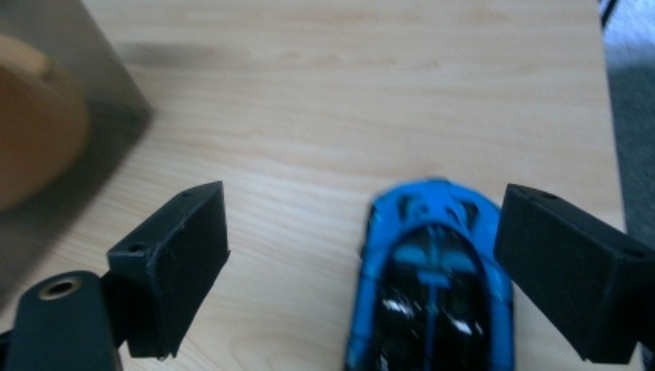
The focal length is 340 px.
- which farther the car seen at (431, 282) vs the spot at (119, 163): the spot at (119, 163)
- the spot at (339, 183) camera depth: 8.2in
- the spot at (512, 105) ↔ the car seen at (431, 282) distance: 5.8in
- the spot at (397, 245) distance from the spot at (339, 183): 2.8in
- the spot at (512, 105) distance from viewpoint: 8.6in
- measured distance the spot at (156, 180) to the spot at (368, 30): 8.4in
